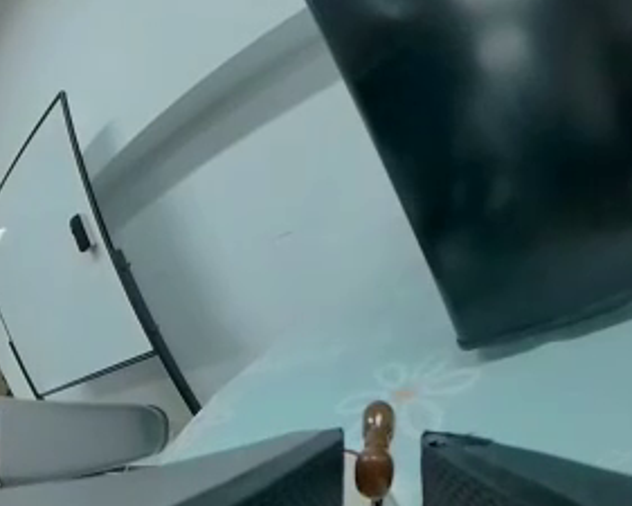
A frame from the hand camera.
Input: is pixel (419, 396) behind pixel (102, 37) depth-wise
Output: No
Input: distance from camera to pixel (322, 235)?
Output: 1.008 m
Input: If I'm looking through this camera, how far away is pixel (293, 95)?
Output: 0.957 m
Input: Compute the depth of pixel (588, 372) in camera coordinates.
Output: 0.200 m
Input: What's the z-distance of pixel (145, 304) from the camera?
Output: 0.969 m
